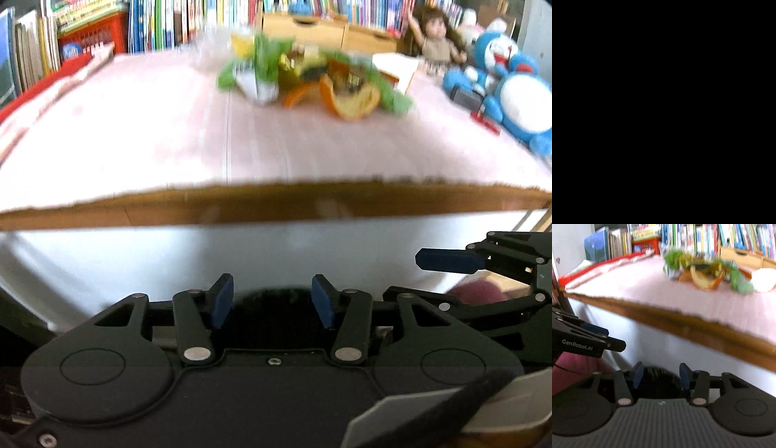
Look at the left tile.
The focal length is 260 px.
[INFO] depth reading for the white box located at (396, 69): 382 mm
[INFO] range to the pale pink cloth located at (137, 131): 221 mm
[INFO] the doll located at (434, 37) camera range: 490 mm
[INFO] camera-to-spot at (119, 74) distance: 380 mm
